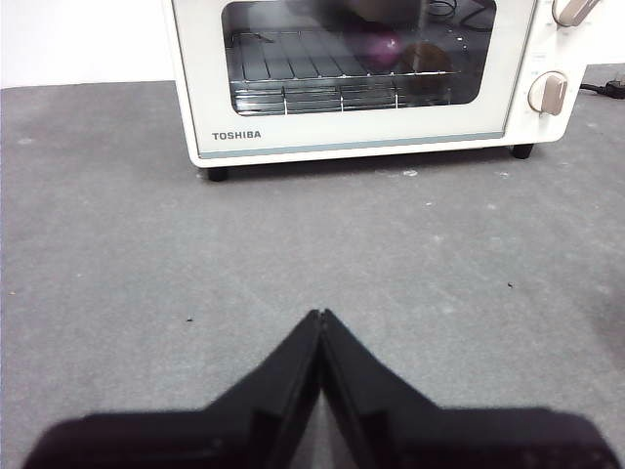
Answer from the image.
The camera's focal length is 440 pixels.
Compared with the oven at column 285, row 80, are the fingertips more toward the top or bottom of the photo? bottom
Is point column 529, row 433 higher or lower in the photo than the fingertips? lower
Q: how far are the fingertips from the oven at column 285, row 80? 297 mm
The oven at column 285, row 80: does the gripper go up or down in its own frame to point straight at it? up
